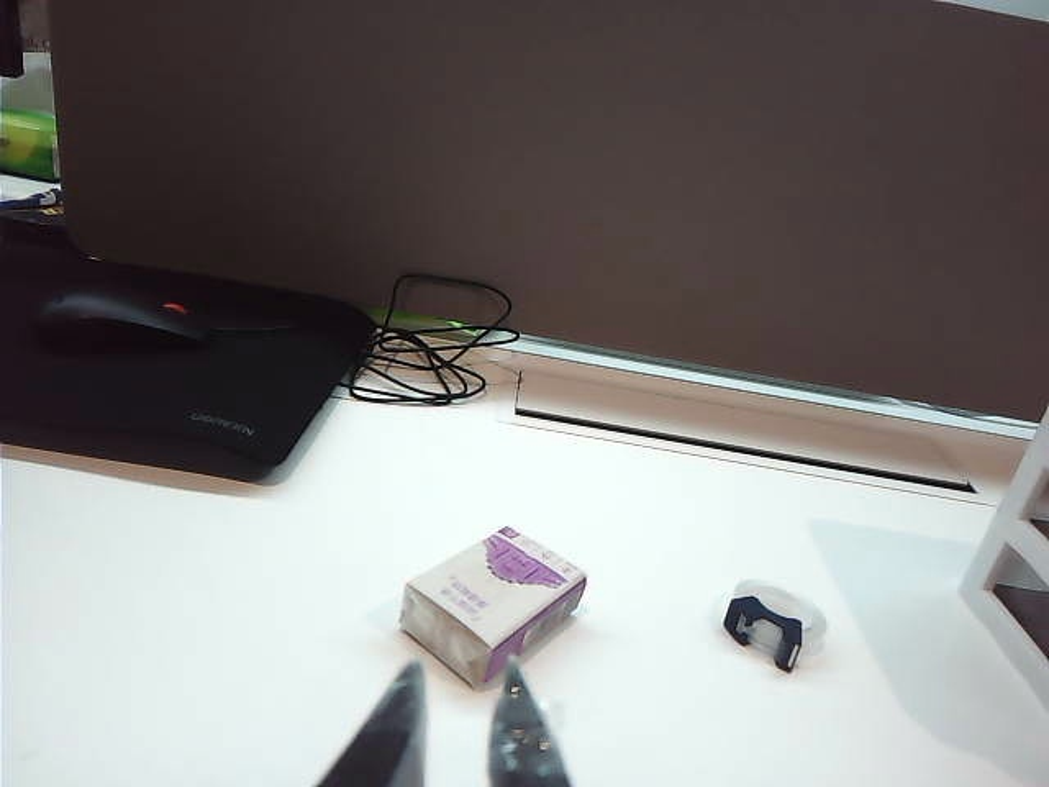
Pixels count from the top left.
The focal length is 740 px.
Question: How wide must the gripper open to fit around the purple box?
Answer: Roughly 3.0 inches.

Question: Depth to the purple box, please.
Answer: About 13.4 inches from the camera.

